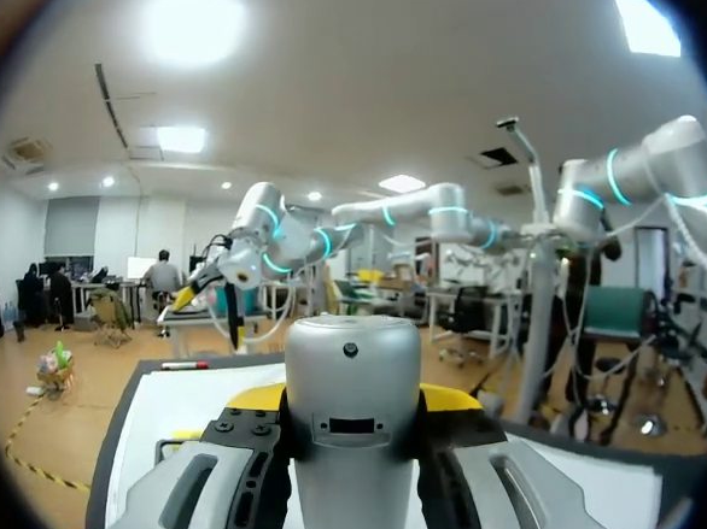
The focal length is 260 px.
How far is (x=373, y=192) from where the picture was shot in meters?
4.807

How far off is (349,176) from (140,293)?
4221 mm

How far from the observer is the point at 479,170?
3.359m

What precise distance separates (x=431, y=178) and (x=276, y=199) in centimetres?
390.4

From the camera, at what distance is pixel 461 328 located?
105.68 inches

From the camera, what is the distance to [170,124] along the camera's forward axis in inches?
79.48

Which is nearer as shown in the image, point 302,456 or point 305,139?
point 302,456

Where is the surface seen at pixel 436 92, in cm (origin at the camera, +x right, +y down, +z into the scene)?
(72.3, -155.6, 182.2)

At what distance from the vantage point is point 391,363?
0.251ft

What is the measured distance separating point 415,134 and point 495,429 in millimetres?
3091

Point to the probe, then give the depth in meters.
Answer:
(352, 424), 0.072 meters

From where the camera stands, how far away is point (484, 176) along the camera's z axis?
11.573 ft

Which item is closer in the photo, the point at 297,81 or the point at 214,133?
the point at 297,81

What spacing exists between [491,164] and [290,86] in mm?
2834

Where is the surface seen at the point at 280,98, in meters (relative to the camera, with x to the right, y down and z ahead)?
(-0.699, -1.598, 1.997)

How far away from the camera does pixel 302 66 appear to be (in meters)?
1.579

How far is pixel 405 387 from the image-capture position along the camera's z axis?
0.256ft

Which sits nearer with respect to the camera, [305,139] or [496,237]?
[496,237]
